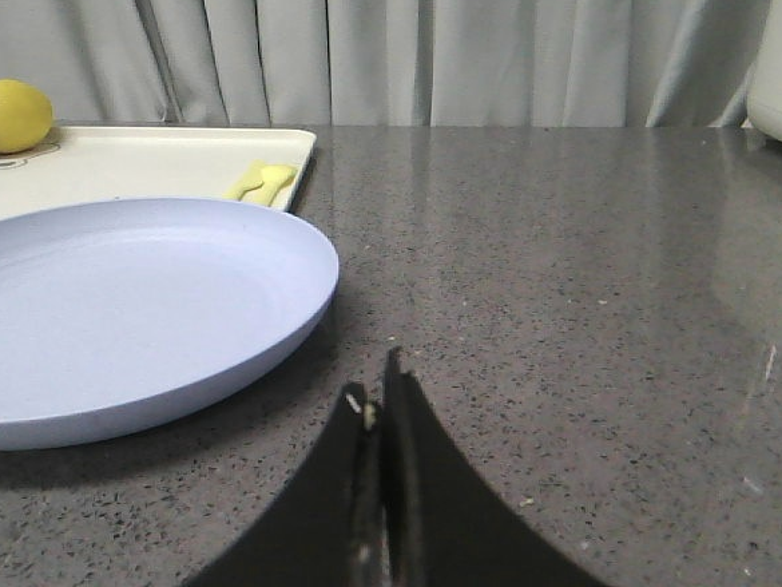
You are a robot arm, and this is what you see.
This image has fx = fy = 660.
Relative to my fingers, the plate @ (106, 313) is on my left.
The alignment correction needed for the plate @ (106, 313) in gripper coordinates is 14 cm left and 8 cm down.
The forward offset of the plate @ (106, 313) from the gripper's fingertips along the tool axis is 21 cm.
